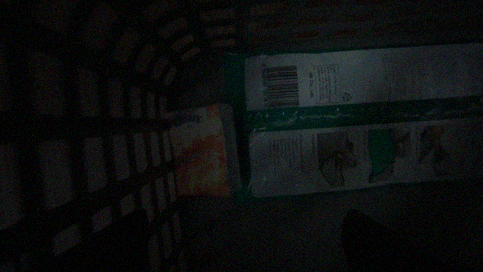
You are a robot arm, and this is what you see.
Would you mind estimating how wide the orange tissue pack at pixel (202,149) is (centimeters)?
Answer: approx. 5.2 cm
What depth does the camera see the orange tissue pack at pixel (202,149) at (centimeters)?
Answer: approx. 19.7 cm
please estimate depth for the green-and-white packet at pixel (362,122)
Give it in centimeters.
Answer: approx. 22.5 cm
